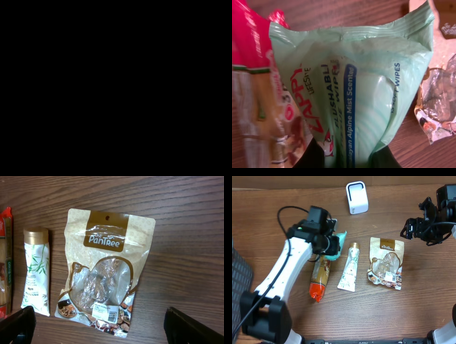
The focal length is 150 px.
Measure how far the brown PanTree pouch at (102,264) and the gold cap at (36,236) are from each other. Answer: around 14 cm
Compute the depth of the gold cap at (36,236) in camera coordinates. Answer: around 28 cm
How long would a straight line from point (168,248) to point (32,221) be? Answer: around 29 cm
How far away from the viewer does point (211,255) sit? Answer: around 24 cm
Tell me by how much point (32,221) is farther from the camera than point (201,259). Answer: around 8 cm
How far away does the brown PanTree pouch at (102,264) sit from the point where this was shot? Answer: around 27 cm
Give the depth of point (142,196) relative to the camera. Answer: around 26 cm
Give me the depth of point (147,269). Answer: around 28 cm
